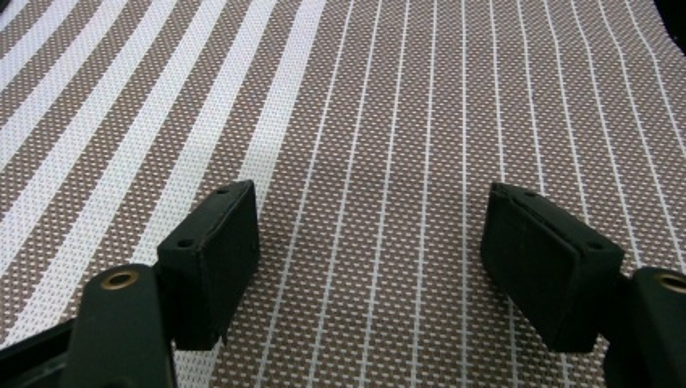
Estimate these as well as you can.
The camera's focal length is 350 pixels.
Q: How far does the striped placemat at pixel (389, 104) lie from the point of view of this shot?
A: 13.3 cm
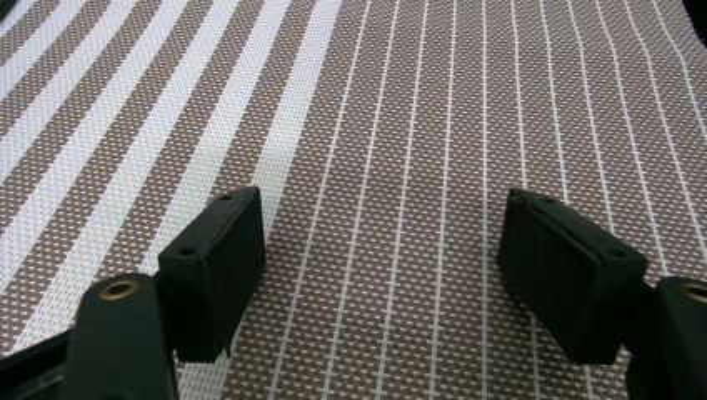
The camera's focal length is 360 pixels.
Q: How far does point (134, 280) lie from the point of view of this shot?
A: 6.1 cm
